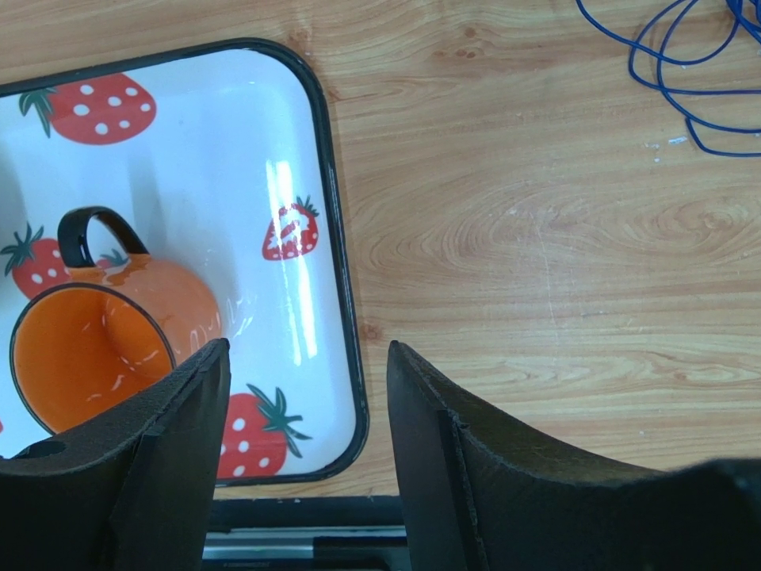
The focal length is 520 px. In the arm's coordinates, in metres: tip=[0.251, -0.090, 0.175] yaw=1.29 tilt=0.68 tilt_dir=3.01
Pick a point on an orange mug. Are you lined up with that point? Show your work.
Orange mug: at (115, 326)
Going straight down, the gripper lands at: (342, 269)
Gap right in the picture ≈ -0.143 m
Gap up in the picture ≈ -0.040 m
Picture right, in the arm's axes = (cos(yaw), sin(yaw)) = (cos(1.29), sin(1.29)) = (0.277, 0.961)
Picture up, in the arm's axes = (-sin(yaw), cos(yaw)) = (-0.961, 0.277)
Move = gap right · picture right + gap up · picture up = -0.143 · (0.277, 0.961) + (-0.040) · (-0.961, 0.277) = (-0.001, -0.149) m
Goal = tip + move = (0.251, -0.090) + (-0.001, -0.149) = (0.250, -0.239) m
Distance to move = √((-0.001)² + (-0.149)²) = 0.149 m
Lined up (within 0.02 m)? 0.149 ≥ 0.02, so no
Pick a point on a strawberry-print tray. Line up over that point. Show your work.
Strawberry-print tray: at (178, 137)
Going straight down, the gripper lands at: (342, 269)
Gap right in the picture ≈ -0.098 m
Gap up in the picture ≈ 0.076 m
Picture right, in the arm's axes = (cos(yaw), sin(yaw)) = (cos(1.29), sin(1.29)) = (0.277, 0.961)
Picture up, in the arm's axes = (-sin(yaw), cos(yaw)) = (-0.961, 0.277)
Move = gap right · picture right + gap up · picture up = -0.098 · (0.277, 0.961) + 0.076 · (-0.961, 0.277) = (-0.100, -0.073) m
Goal = tip + move = (0.251, -0.090) + (-0.100, -0.073) = (0.151, -0.163) m
Distance to move = √((-0.100)² + (-0.073)²) = 0.124 m
Lined up before moving (within 0.02 m)? 0.124 ≥ 0.02, so no
